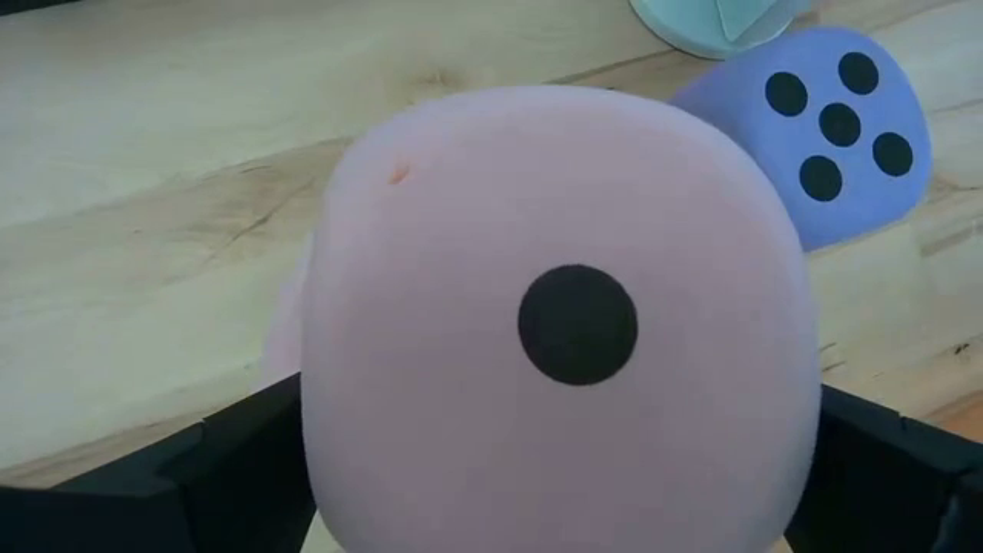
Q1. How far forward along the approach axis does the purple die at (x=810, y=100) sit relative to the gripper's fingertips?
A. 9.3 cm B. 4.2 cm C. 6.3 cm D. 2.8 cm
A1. A

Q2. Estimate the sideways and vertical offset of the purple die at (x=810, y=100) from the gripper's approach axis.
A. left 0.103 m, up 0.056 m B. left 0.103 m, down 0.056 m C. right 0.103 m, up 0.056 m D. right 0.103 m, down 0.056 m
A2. C

